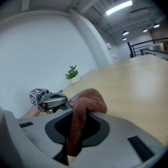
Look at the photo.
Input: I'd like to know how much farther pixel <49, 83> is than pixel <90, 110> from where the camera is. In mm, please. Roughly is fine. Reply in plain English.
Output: With pixel <90, 110> set to zero depth, pixel <49, 83> sits at 446 mm.
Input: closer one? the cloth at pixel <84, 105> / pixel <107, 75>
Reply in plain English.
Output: Between the cloth at pixel <84, 105> and pixel <107, 75>, the lens is nearest to the cloth at pixel <84, 105>.
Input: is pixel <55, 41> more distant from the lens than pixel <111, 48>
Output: no
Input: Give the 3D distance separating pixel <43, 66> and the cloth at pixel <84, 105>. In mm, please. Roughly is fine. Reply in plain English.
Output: Between pixel <43, 66> and the cloth at pixel <84, 105>, the distance is 698 mm.
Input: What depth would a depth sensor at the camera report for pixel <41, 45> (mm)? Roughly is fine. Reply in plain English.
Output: In camera coordinates, pixel <41, 45> has a depth of 446 mm.
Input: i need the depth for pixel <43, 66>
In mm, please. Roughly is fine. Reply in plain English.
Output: As far as I can tell, pixel <43, 66> is 490 mm from the camera.
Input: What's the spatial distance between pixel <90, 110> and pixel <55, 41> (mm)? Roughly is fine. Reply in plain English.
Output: The estimated distance from pixel <55, 41> to pixel <90, 110> is 1013 mm.
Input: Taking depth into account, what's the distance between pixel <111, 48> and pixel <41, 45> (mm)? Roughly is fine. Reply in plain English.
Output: The actual distance between pixel <111, 48> and pixel <41, 45> is close to 2179 mm.
